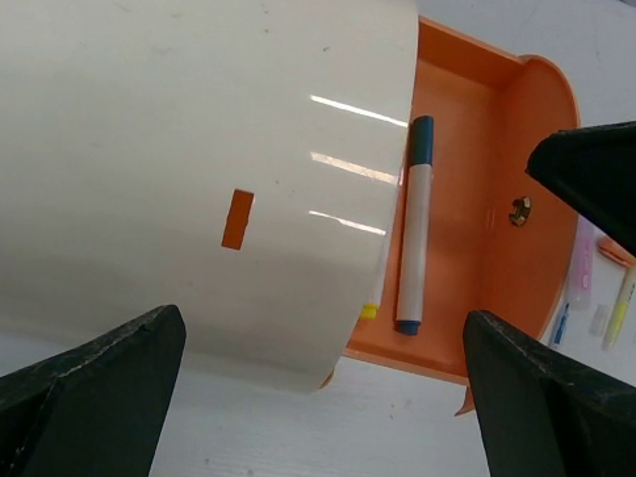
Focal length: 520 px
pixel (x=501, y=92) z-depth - 12.5 in
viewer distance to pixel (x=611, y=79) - 23.6 in
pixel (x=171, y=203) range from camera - 7.5 in
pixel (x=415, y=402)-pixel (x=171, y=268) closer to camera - pixel (x=171, y=268)
